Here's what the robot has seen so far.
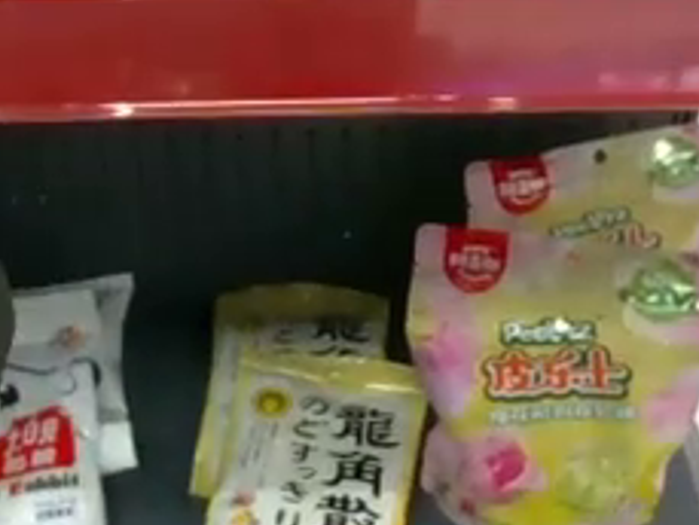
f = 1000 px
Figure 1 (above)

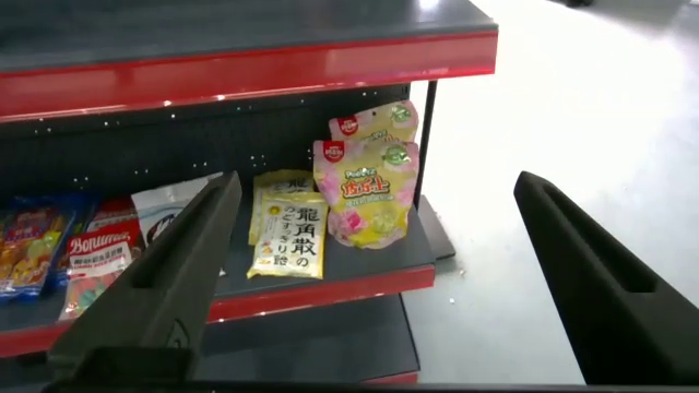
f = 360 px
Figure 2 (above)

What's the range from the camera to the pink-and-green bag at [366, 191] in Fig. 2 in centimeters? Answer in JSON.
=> {"result_cm": 59.8}
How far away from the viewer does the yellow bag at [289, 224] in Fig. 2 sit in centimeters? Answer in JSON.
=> {"result_cm": 68.1}
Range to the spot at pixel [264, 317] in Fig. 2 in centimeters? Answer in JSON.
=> {"result_cm": 102.1}
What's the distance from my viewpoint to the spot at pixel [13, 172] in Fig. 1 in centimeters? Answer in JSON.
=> {"result_cm": 71.1}
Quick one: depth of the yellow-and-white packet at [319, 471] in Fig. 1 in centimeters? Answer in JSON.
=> {"result_cm": 64.0}
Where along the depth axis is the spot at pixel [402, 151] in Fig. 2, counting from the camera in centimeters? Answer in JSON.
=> {"result_cm": 56.8}
